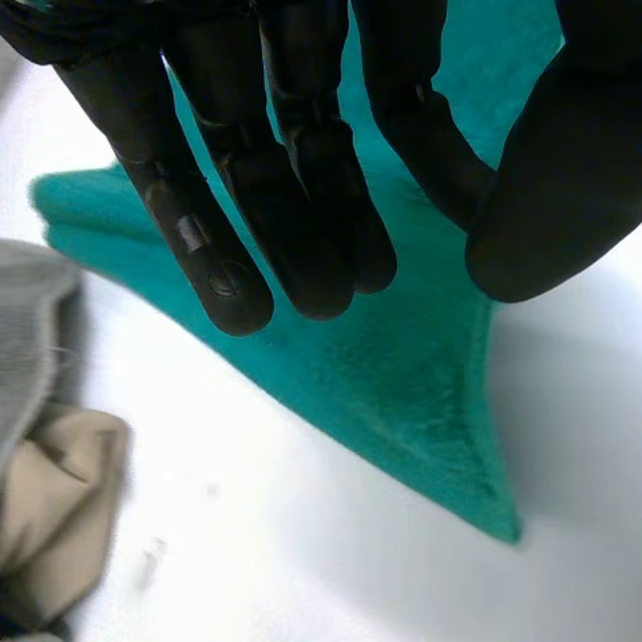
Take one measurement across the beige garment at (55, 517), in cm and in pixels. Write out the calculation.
True span ≈ 5.5 cm
Edge pixels: (0, 499), (109, 536)
Span in the image = √((109 − 0)² + (536 − 499)²) = 115 px
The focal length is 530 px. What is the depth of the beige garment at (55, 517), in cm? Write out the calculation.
Distance = focal length × true span ÷ span in the image = 530 × 5.5 ÷ 115 = 25.3 cm
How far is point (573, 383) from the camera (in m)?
0.20
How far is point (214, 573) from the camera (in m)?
0.23
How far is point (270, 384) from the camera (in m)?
0.25
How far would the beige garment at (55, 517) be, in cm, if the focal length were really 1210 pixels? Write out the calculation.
Distance = focal length × true span ÷ span in the image = 1210 × 5.5 ÷ 115 = 57.9 cm
